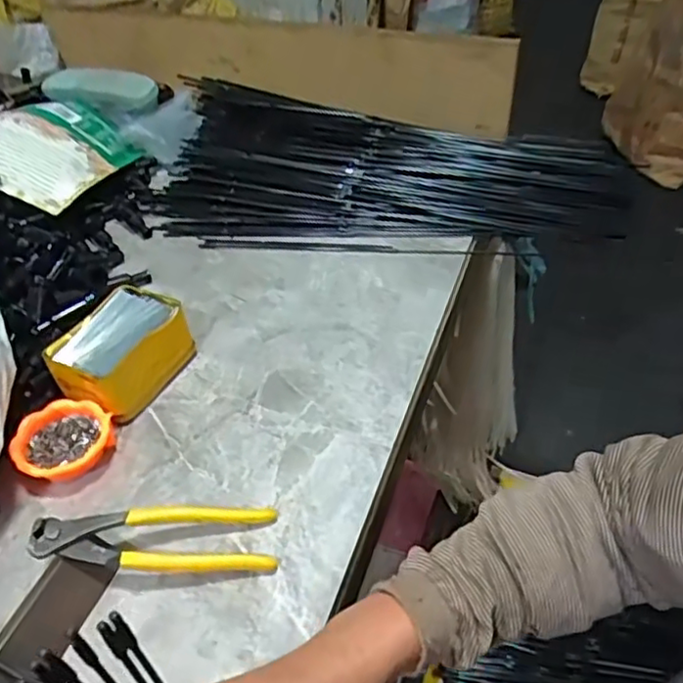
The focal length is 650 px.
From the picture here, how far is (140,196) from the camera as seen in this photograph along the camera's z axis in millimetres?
855

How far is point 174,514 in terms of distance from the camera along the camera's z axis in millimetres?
468

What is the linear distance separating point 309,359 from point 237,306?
0.118m

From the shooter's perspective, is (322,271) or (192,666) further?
(322,271)

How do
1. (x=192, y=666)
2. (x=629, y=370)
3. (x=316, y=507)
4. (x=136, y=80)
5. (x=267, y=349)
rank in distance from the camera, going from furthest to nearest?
(x=629, y=370)
(x=136, y=80)
(x=267, y=349)
(x=316, y=507)
(x=192, y=666)

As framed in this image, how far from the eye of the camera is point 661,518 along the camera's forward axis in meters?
0.355

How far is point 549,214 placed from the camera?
0.763 meters

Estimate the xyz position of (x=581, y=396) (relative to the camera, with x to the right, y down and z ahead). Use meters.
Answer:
(0.581, 0.135, 1.579)

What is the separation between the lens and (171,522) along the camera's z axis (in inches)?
18.50

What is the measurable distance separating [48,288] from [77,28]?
0.666 m

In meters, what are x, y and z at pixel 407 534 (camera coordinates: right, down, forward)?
(0.135, 0.397, 1.319)

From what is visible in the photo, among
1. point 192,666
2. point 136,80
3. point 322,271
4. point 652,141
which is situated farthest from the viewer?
point 652,141

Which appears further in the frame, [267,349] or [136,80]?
[136,80]

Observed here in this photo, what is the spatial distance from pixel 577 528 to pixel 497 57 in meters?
0.633

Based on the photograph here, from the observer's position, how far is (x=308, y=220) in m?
0.791

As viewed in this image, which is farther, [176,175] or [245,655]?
[176,175]

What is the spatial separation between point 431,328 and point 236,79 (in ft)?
2.027

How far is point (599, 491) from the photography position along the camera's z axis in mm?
408

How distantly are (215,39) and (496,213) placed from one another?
1.736 ft

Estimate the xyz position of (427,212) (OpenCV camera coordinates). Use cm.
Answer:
(10.1, -15.1, 77.7)

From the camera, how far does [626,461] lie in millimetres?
405

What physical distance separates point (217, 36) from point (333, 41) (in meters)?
0.212

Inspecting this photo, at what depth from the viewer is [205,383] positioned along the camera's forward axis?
1.985 feet
